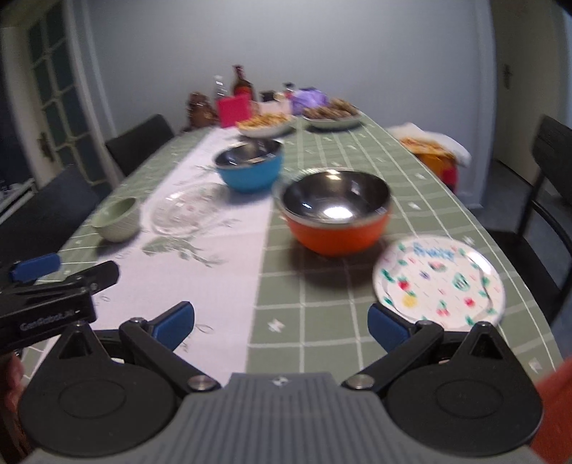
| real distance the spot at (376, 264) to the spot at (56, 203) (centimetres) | 80.5 |
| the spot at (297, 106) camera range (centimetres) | 100.1 |
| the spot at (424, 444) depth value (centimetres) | 3.3 |
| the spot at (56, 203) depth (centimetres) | 55.6 |
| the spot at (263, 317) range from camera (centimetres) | 26.2 |
